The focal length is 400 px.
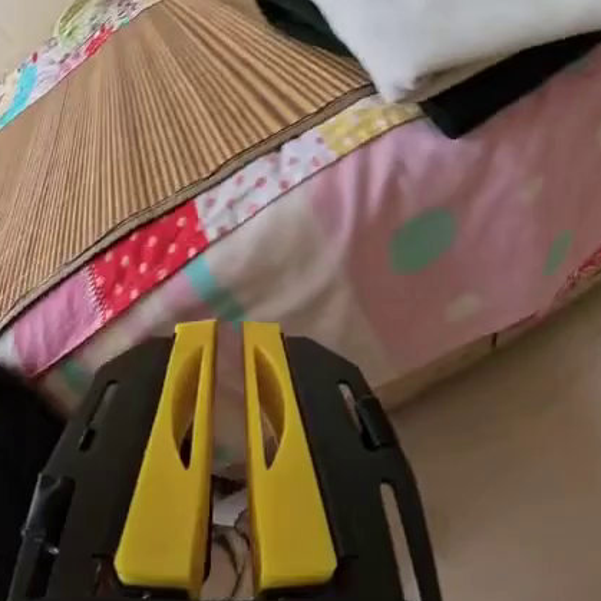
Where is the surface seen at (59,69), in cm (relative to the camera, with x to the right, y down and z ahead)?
(-73.1, -77.4, 102.4)

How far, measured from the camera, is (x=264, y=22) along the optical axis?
0.492 metres

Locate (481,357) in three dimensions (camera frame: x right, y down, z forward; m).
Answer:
(0.396, 0.115, 0.834)

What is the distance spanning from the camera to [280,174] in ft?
1.050

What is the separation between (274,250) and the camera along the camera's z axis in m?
0.322

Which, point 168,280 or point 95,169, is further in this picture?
point 95,169

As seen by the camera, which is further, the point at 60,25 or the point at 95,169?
the point at 60,25

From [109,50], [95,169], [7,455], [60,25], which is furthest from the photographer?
[60,25]

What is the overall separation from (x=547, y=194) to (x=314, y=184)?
0.718 feet

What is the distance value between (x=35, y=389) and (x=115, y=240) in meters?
0.185

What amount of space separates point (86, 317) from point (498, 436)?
2.637ft

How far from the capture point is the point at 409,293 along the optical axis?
370 millimetres

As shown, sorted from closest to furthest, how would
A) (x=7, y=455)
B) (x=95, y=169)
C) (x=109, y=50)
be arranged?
1. (x=7, y=455)
2. (x=95, y=169)
3. (x=109, y=50)

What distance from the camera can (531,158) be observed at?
312 mm

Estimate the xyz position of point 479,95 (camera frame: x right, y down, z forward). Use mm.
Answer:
(141, -154, 275)

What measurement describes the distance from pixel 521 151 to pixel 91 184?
17.85 inches

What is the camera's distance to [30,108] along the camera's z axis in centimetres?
89.3

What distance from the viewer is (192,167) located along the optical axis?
0.358 m

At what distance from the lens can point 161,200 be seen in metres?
0.346

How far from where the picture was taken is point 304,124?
0.334 metres

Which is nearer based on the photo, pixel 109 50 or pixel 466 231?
pixel 466 231

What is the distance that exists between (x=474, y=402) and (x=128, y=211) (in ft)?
2.535

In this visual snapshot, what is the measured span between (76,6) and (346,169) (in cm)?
167.4
